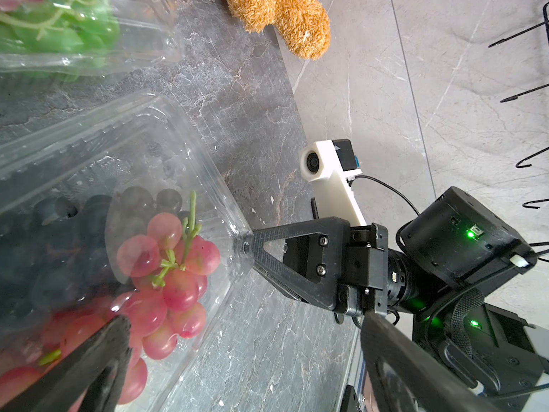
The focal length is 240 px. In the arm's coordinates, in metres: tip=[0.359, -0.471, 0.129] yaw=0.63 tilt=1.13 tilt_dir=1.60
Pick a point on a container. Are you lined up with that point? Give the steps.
Container: at (3, 202)
Going straight down, the gripper lands at: (162, 323)
Gap right in the picture ≈ -0.074 m
Gap up in the picture ≈ 0.056 m
Picture right, in the arm's axes = (cos(yaw), sin(yaw)) = (cos(0.63), sin(0.63)) = (0.808, 0.589)
Picture up, in the arm's axes = (-sin(yaw), cos(yaw)) = (-0.589, 0.808)
Move = gap right × picture right + gap up × picture up = -0.074 × (0.808, 0.589) + 0.056 × (-0.589, 0.808) = (-0.093, 0.002) m
Goal = tip + move = (0.359, -0.471) + (-0.093, 0.002) = (0.266, -0.469) m
Length of the move = √((-0.093)² + 0.002²) = 0.093 m
Lined up (within 0.02 m)? 0.093 ≥ 0.02, so no
